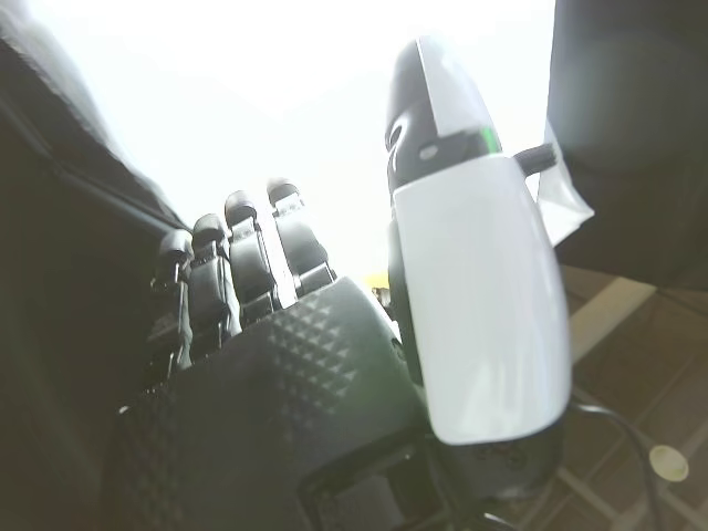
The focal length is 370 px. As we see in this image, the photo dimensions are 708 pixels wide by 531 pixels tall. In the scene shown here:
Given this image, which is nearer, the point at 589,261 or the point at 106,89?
the point at 106,89

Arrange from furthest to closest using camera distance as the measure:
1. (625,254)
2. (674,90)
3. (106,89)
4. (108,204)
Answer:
(625,254) → (674,90) → (108,204) → (106,89)

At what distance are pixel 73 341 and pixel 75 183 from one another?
0.598 ft

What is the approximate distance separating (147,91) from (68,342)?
0.302 metres

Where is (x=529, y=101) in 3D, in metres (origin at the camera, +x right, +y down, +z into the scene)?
(0.228, -0.279, 0.508)

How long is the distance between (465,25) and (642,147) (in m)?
0.502

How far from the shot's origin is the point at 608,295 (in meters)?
2.220

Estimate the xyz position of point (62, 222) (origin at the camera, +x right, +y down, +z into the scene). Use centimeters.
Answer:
(-33.4, -8.2, 38.7)

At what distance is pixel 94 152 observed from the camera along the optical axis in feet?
1.252

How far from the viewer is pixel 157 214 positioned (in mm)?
398

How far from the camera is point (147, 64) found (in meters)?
0.299

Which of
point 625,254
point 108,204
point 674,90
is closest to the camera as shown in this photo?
point 108,204

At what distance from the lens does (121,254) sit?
1.334 feet

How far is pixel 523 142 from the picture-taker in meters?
0.552

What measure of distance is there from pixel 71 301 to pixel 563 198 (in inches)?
30.14

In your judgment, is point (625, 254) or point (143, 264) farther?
point (625, 254)

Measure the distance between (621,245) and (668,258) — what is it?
0.111 meters

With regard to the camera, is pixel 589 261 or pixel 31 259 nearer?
pixel 31 259

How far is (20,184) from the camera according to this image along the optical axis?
362 millimetres

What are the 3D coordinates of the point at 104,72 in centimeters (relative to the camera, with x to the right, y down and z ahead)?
(-21.6, -18.5, 29.1)

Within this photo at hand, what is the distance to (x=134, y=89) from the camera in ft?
1.001

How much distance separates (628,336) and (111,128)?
9.091 ft

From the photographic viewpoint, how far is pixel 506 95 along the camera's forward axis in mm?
484
